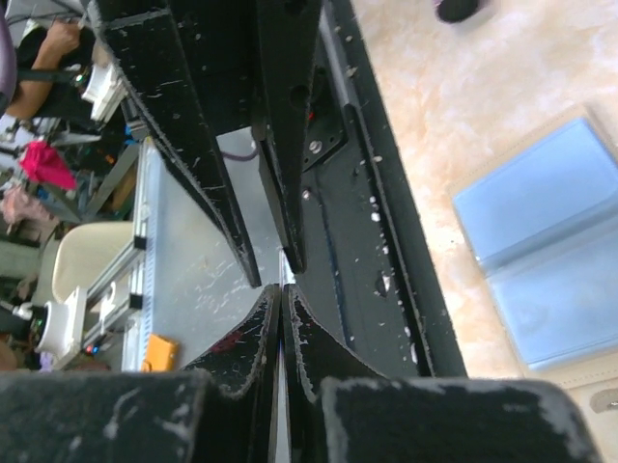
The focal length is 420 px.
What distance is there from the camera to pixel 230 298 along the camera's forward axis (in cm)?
52.2

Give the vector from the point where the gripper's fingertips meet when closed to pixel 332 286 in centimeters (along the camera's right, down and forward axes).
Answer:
(3.1, 3.1, 24.7)

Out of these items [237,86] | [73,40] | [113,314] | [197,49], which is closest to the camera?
[197,49]

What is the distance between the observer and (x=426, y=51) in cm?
38.9

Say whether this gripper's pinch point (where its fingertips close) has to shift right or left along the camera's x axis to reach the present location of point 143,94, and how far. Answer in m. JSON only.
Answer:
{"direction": "left", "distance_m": 0.043}

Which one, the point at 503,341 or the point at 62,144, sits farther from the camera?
the point at 62,144

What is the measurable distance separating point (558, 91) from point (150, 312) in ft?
2.119

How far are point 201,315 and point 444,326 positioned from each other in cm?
35.9

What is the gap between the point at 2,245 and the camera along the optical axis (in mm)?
4372

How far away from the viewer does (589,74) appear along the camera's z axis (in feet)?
0.908

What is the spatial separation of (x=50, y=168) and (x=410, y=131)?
10.535 ft

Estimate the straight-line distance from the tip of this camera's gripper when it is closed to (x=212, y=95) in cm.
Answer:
8.4

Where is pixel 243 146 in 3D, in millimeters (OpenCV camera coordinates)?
(-93, -121, 591)

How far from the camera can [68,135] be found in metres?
2.671

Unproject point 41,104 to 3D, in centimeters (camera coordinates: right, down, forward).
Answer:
(-88.0, -41.7, 132.9)

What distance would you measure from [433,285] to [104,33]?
10.98 inches

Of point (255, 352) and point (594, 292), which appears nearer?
point (255, 352)

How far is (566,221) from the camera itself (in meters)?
0.258

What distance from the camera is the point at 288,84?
0.485 ft

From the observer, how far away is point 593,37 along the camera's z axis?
28.1 cm

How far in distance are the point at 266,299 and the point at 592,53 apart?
28.7cm

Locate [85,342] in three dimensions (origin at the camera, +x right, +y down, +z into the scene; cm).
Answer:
(-46.6, 23.2, 84.5)

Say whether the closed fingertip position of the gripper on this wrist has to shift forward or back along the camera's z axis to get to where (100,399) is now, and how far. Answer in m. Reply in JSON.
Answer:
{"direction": "back", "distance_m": 0.117}

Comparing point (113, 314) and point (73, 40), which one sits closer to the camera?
point (113, 314)

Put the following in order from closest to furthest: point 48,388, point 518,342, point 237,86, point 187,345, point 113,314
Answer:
point 48,388 → point 237,86 → point 518,342 → point 187,345 → point 113,314

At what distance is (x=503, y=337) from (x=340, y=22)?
0.410 metres

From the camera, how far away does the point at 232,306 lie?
20.28 inches
